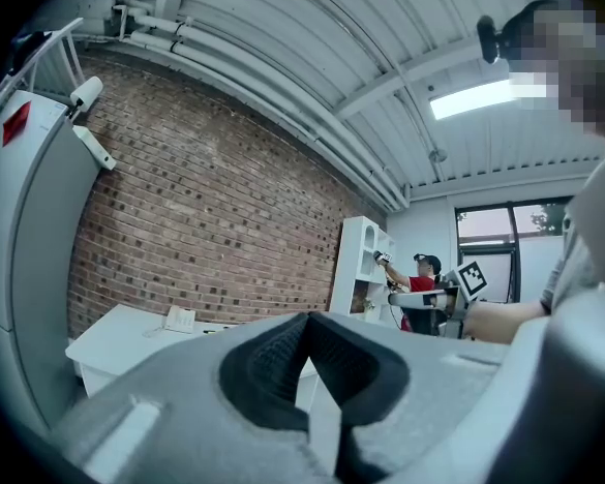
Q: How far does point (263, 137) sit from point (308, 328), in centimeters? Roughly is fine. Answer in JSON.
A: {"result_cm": 155}
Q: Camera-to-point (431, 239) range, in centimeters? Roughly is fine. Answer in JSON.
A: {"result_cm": 195}
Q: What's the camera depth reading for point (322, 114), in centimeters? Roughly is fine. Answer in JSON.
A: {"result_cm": 109}
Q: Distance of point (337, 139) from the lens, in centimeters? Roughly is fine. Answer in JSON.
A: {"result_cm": 138}
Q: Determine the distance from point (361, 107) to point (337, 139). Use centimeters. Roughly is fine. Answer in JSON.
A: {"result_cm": 39}
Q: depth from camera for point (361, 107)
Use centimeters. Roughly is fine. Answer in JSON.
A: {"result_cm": 109}
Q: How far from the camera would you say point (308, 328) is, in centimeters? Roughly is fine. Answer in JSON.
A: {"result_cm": 10}
